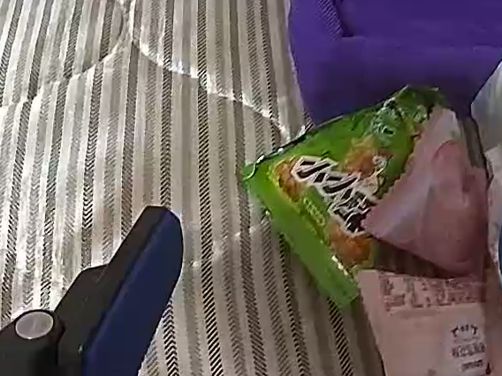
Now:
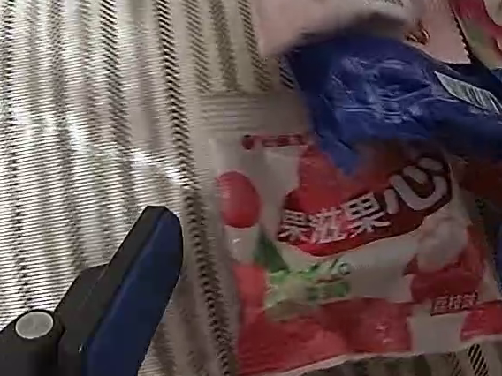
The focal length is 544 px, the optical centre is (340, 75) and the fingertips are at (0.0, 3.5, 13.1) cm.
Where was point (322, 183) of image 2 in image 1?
out of view
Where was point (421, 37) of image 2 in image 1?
[487, 371]
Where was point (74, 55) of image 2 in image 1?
out of view
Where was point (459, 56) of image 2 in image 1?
out of view
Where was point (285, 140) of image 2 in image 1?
out of view
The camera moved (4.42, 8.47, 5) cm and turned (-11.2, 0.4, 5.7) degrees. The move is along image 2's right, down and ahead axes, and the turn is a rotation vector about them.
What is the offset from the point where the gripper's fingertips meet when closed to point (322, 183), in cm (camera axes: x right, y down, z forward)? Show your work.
In image 1: out of view, so can't triangulate
Depth by eye: about 12.9 cm
Right of the camera = (x - centre x) * depth / focal length = (322 - 340) * 12.9 / 544 = -0.4 cm
Down from the camera = (y - centre y) * depth / focal length = (183 - 75) * 12.9 / 544 = 2.6 cm
From the fingertips = (right, down, depth) - fingertips = (-0.4, 2.6, 12.9) - (0.0, 3.5, 13.1) = (-0.4, -0.9, -0.2) cm
Between the fingers? yes
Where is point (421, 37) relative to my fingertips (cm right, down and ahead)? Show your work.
In image 1: (487, 371)
Lens distortion: too large to triangulate
Depth by eye: about 15.9 cm
Right of the camera = (x - centre x) * depth / focal length = (421 - 340) * 15.9 / 544 = 2.4 cm
Down from the camera = (y - centre y) * depth / focal length = (37 - 75) * 15.9 / 544 = -1.1 cm
From the fingertips = (right, down, depth) - fingertips = (2.4, -1.1, 15.9) - (0.0, 3.5, 13.1) = (2.4, -4.6, 2.8) cm
Between the fingers? no
